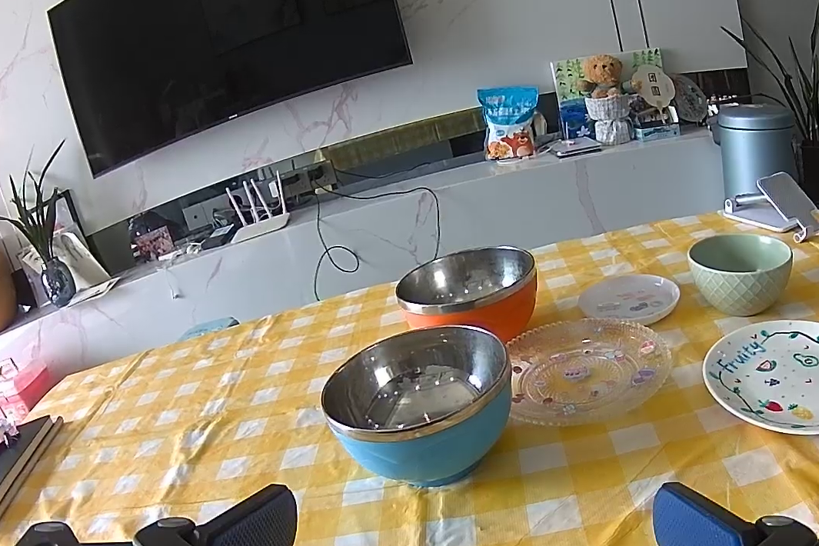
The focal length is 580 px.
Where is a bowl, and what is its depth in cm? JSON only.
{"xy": [443, 421], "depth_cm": 32.5}
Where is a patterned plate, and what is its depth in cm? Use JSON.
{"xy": [807, 378], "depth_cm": 36.9}
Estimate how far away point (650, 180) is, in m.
1.69
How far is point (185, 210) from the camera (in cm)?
186.9
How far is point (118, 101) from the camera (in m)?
1.56
